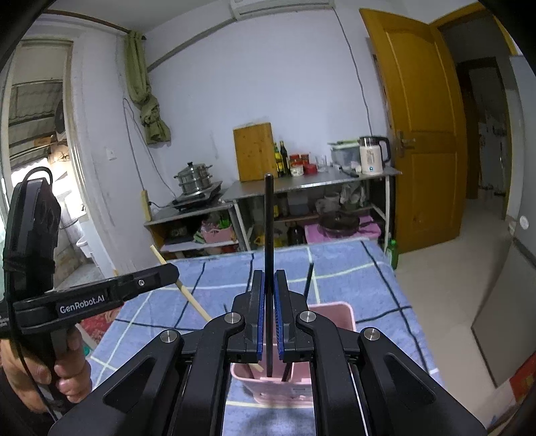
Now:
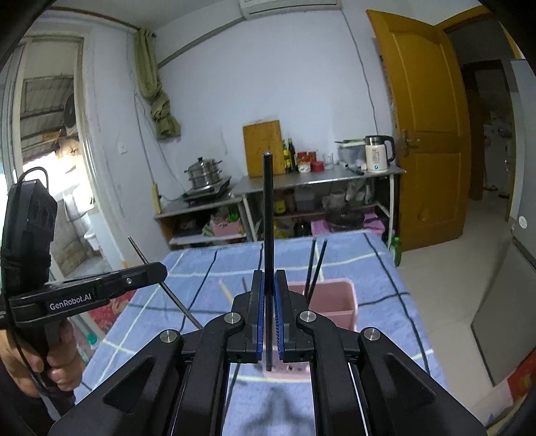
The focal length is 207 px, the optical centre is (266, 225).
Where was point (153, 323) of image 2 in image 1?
[139, 340]
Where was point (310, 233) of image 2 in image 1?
[304, 239]
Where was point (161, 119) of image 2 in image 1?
[151, 123]
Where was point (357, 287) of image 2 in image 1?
[355, 302]
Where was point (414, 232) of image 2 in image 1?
[410, 235]
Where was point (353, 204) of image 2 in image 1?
[348, 207]
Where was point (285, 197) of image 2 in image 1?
[278, 201]
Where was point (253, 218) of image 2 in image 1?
[245, 224]
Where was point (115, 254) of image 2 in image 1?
[106, 262]
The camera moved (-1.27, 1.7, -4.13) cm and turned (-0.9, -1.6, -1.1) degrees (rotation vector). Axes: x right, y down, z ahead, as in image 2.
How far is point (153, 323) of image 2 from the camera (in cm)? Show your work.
In image 1: (139, 340)
Lens distortion: too large to triangulate
Depth by eye: about 42.9 cm
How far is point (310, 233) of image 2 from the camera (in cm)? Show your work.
In image 1: (304, 239)
Lens distortion: small
Without the rotation = (304, 239) rotated by (0.9, 1.6, 1.1) degrees = (310, 237)
Disparity in y = 237 - 233 = 4 px, too small to triangulate
Depth by eye: about 165.1 cm
